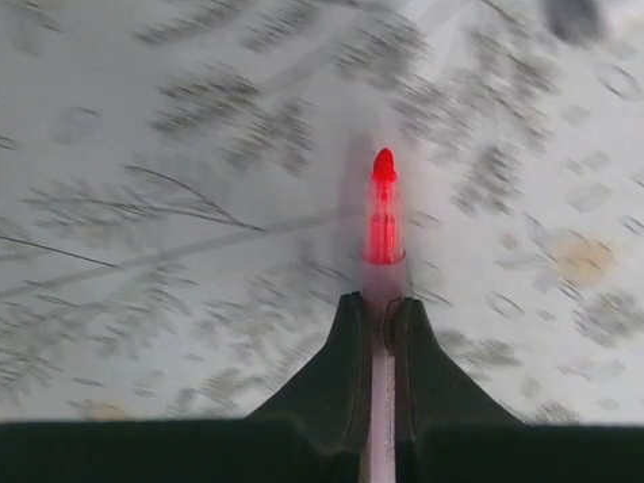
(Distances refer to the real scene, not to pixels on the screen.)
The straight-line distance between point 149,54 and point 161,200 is 3.5 centimetres.
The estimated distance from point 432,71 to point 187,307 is 8.9 centimetres.
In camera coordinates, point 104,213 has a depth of 14.8 centimetres.
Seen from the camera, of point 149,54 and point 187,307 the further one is point 187,307.
